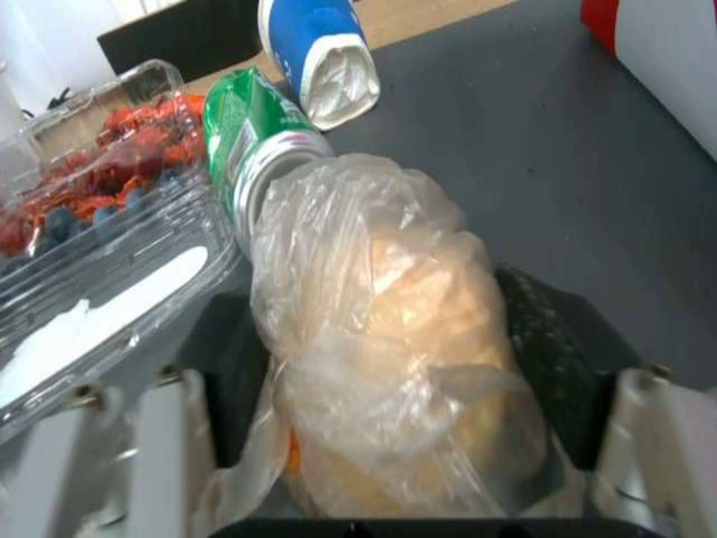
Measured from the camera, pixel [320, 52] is 268 mm away.
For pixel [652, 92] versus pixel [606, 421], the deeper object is pixel [652, 92].
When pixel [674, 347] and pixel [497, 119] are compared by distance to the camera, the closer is pixel [674, 347].
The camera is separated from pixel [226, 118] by 222 mm.
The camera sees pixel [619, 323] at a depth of 134 mm.
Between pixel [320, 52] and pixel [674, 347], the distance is 244 mm.
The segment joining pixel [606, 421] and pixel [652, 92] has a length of 194 mm.
